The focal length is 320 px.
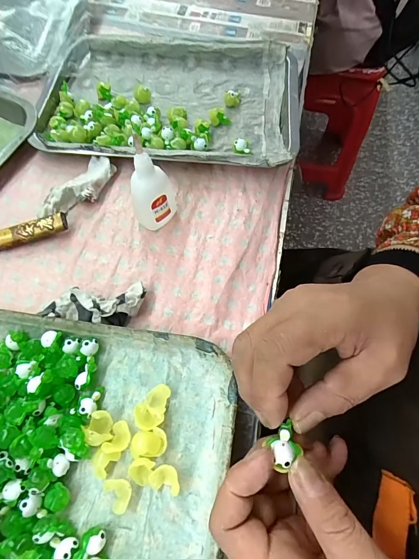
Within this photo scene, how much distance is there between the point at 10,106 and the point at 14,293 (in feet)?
0.794

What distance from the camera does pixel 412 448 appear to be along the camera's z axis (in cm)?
23.8

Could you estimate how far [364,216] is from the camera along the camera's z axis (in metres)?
1.201

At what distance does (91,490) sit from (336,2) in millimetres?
910

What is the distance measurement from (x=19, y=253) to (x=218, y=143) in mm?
251

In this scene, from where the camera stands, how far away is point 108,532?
22.7 centimetres

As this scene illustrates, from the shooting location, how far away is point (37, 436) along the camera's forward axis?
234mm

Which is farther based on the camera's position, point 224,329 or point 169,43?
point 169,43

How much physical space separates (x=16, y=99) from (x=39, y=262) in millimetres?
215

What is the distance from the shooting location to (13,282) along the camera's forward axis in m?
0.312

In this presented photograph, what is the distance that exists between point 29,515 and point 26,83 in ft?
1.546

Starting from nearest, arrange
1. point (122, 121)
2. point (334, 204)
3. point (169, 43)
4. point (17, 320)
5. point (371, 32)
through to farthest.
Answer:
point (17, 320), point (122, 121), point (169, 43), point (371, 32), point (334, 204)

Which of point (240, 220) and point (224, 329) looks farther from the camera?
point (240, 220)

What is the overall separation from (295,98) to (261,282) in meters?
0.235

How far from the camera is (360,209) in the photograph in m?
1.213

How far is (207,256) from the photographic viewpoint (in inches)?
12.95

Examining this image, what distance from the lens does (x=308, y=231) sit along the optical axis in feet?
3.894

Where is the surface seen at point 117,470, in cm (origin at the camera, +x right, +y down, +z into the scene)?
(-6.9, 14.4, 24.4)

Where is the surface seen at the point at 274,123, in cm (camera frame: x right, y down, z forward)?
(7.9, -18.9, 39.4)

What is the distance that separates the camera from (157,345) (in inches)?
10.65

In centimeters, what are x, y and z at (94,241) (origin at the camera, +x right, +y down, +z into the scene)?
(-11.8, -3.9, 33.3)

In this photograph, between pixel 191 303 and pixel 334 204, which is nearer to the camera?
pixel 191 303

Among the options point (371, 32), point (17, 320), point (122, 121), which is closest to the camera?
point (17, 320)
